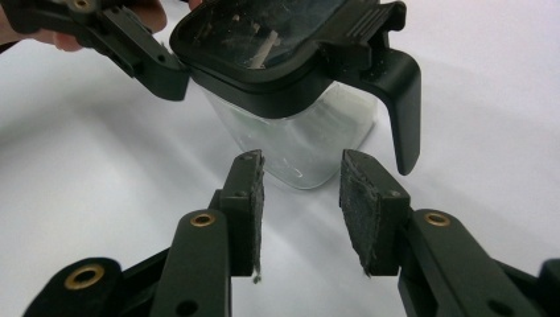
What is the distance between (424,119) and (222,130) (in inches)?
5.23

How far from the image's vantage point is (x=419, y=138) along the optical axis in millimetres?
125

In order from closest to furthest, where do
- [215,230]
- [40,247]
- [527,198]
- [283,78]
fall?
[215,230], [283,78], [527,198], [40,247]

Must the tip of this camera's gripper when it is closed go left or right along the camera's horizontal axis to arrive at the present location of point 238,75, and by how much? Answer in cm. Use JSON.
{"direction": "left", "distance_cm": 2.3}

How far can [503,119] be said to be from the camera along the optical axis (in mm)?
156

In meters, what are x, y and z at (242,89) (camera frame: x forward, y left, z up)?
(0.101, 0.013, 0.024)

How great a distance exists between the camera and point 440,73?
7.25 inches

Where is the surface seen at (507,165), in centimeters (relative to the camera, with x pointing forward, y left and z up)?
(14.3, -11.4, -0.4)

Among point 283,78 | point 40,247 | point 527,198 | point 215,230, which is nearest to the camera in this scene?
point 215,230

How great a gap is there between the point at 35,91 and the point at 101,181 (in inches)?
7.58

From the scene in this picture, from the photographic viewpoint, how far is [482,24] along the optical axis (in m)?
0.198

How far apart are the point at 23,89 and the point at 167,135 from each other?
0.237m

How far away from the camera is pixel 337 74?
0.102 m

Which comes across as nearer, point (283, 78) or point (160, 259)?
point (160, 259)

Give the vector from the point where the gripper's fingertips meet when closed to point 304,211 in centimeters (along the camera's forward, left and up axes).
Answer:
(4.6, -0.5, -2.3)

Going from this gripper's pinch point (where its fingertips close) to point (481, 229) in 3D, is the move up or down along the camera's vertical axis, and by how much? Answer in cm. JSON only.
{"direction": "down", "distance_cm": 2.6}

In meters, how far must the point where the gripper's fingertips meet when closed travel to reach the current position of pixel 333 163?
0.058

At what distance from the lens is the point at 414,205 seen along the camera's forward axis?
144mm

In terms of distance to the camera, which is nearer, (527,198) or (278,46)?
(278,46)

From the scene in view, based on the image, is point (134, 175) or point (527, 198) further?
point (134, 175)

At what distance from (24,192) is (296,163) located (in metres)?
0.224

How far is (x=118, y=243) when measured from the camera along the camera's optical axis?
179 mm

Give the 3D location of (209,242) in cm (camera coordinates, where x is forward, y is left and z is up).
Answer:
(6.1, 1.5, -1.8)

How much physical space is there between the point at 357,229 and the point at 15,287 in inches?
8.67

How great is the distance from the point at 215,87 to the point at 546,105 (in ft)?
0.572

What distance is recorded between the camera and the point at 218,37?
0.117 meters

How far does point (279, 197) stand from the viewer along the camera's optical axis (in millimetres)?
167
